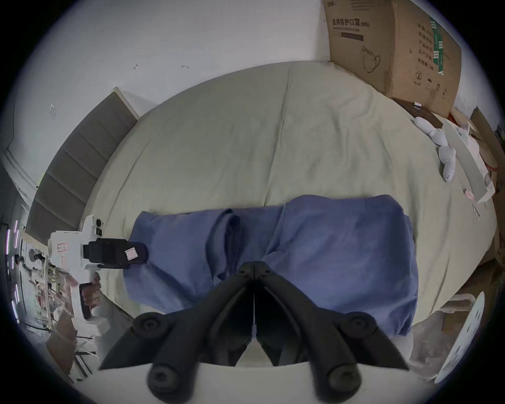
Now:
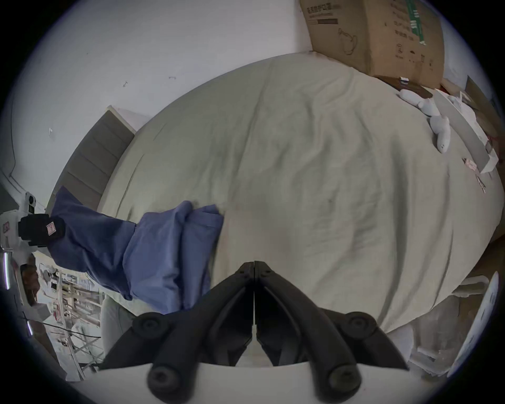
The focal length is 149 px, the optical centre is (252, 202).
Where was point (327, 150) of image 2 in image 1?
[354, 168]
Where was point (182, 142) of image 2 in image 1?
[196, 135]
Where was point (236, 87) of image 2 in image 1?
[255, 86]
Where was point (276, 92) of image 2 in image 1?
[300, 99]
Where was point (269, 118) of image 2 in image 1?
[296, 125]
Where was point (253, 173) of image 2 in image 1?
[284, 181]
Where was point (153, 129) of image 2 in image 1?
[160, 117]
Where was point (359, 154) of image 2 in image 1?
[381, 175]
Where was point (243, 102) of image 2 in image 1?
[266, 104]
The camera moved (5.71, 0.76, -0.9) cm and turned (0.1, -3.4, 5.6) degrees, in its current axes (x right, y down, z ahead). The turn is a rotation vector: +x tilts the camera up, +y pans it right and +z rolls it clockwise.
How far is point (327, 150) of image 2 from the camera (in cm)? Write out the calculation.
Match in image 1: (354, 168)
Lens distortion: too large to triangulate
Depth ≈ 20.1 cm
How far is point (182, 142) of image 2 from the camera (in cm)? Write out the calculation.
Match in image 1: (196, 135)
Lens distortion: too large to triangulate
Depth ≈ 37.7 cm
